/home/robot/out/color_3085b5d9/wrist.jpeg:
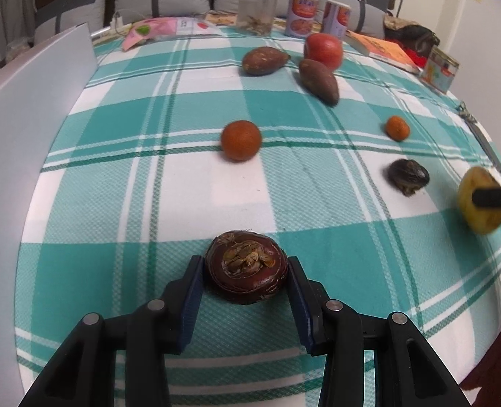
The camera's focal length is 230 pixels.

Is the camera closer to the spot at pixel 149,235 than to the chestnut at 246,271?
no

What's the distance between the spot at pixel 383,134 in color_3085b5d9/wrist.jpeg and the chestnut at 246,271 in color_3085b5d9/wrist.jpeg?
22.8 cm

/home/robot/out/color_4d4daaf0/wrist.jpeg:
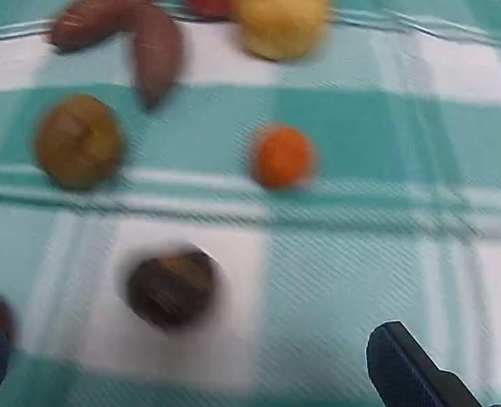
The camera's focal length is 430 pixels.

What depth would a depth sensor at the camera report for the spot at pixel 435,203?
20.2 cm

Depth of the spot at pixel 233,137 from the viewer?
23.0 cm

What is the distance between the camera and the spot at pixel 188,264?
16.4 cm

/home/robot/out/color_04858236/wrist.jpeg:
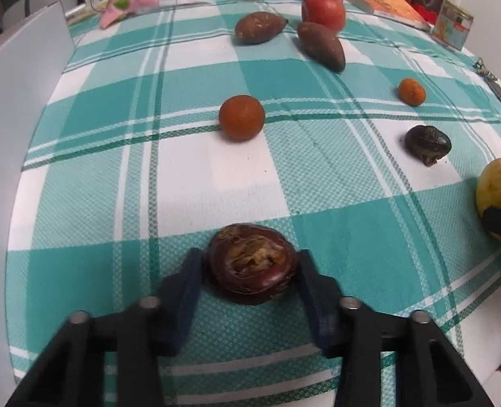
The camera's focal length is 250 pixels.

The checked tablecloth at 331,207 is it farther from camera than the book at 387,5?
no

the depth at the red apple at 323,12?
23.6 cm

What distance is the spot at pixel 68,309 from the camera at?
10.6 cm

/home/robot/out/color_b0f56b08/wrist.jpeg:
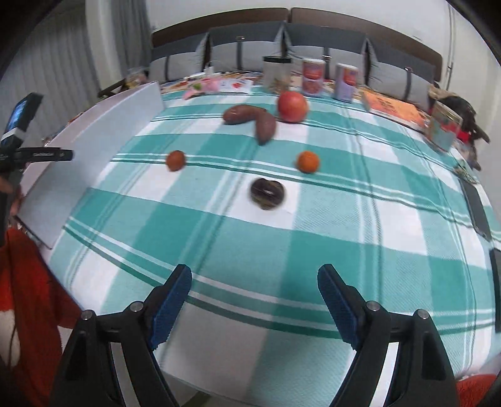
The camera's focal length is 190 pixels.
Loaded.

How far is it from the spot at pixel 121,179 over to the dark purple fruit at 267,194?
26.1 cm

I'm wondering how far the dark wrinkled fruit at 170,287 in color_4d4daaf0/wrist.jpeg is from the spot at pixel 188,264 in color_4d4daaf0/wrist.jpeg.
1.4 cm

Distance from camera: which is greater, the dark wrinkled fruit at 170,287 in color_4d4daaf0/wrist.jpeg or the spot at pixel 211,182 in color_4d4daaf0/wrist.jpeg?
the spot at pixel 211,182 in color_4d4daaf0/wrist.jpeg

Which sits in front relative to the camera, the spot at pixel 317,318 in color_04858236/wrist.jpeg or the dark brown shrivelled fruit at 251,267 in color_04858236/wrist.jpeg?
the spot at pixel 317,318 in color_04858236/wrist.jpeg

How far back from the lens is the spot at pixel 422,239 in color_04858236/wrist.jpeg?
13.4 cm

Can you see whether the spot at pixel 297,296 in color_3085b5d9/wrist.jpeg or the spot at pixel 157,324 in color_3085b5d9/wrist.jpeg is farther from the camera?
the spot at pixel 297,296 in color_3085b5d9/wrist.jpeg

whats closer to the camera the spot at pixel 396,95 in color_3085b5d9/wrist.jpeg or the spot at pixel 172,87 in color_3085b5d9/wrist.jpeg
the spot at pixel 172,87 in color_3085b5d9/wrist.jpeg

